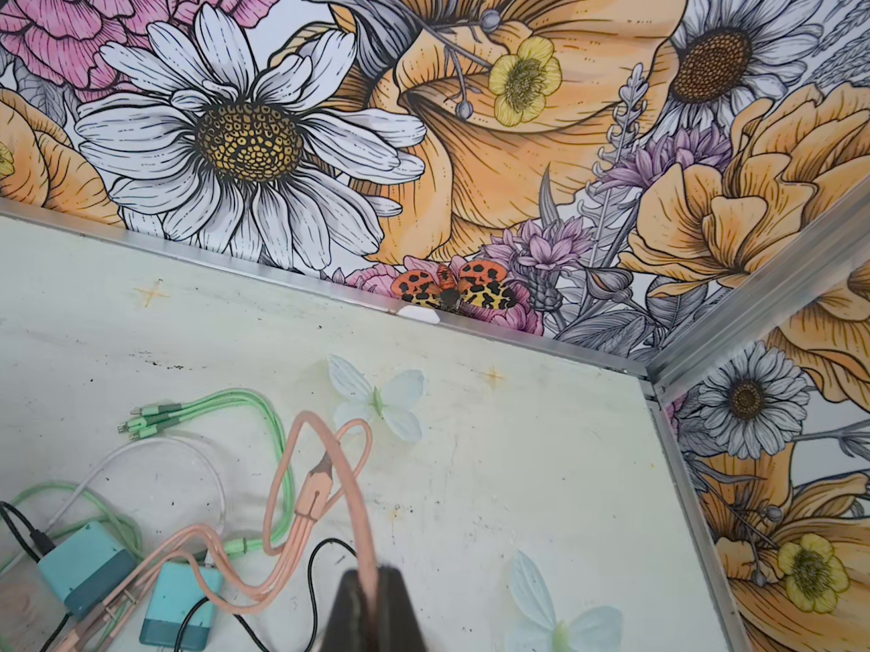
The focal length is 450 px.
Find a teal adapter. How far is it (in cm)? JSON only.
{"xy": [86, 565], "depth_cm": 28.8}
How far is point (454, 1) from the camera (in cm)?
34.1
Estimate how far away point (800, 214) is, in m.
0.441
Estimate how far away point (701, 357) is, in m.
0.562
